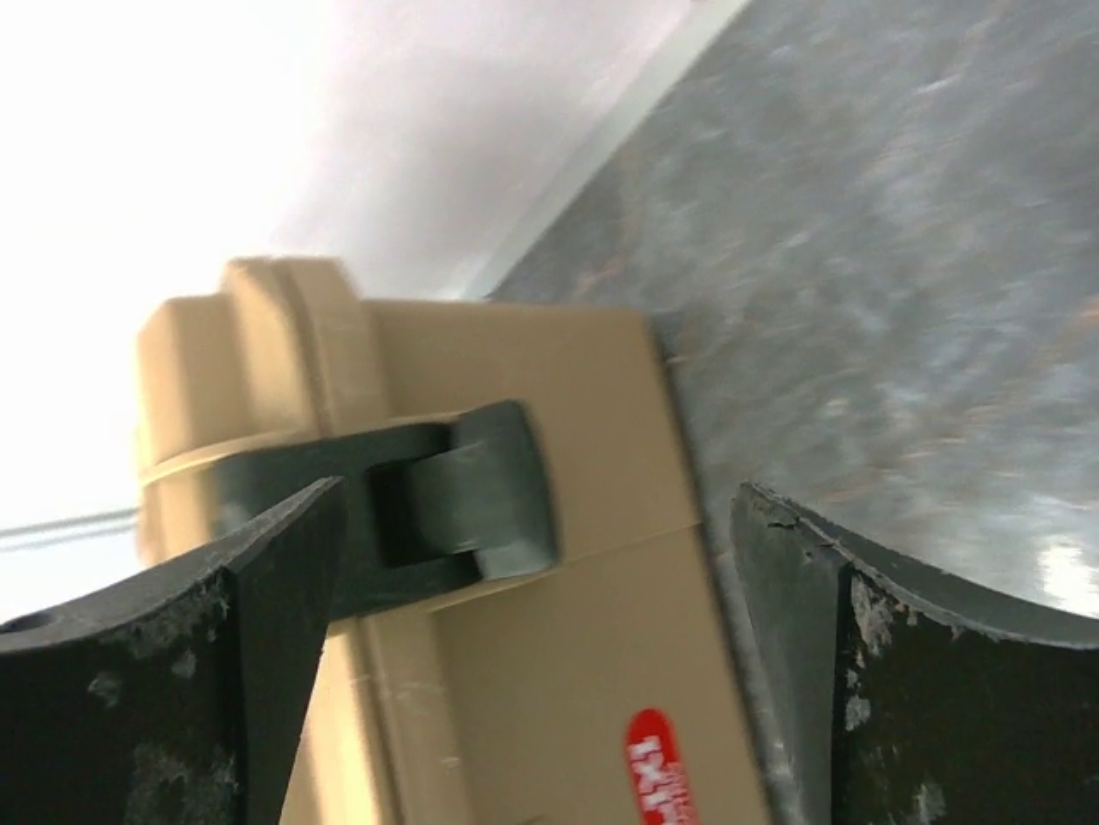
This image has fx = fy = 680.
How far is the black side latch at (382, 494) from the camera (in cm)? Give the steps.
Real span ≈ 5.1 cm
Opposite edges: (370, 431), (404, 603)
Span in pixels = √((404 - 370)² + (603 - 431)²) = 175 px
Distance = focal length × real span / span in pixels = 680 × 5.1 / 175 = 19.8 cm
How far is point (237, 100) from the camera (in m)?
0.293
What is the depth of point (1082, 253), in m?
0.186
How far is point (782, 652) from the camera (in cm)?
11.8
